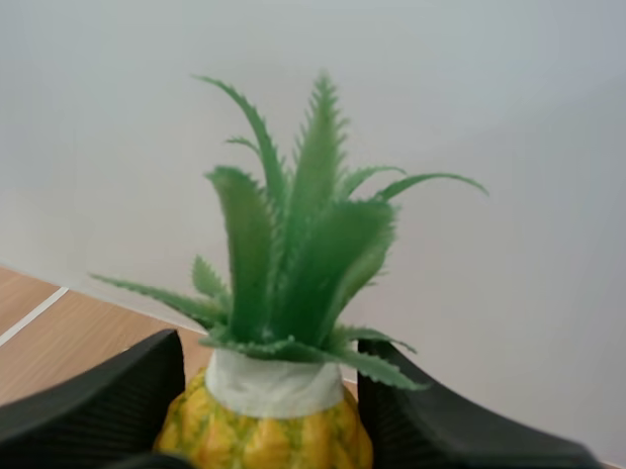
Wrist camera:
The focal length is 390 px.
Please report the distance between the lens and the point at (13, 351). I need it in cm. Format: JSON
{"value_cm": 41}
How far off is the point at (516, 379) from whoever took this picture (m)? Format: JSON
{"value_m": 0.35}
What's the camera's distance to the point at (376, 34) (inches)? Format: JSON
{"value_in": 9}
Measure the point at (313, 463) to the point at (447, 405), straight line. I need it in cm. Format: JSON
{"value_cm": 3}
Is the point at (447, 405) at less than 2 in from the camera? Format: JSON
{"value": false}
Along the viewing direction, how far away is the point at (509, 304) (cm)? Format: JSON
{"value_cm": 30}
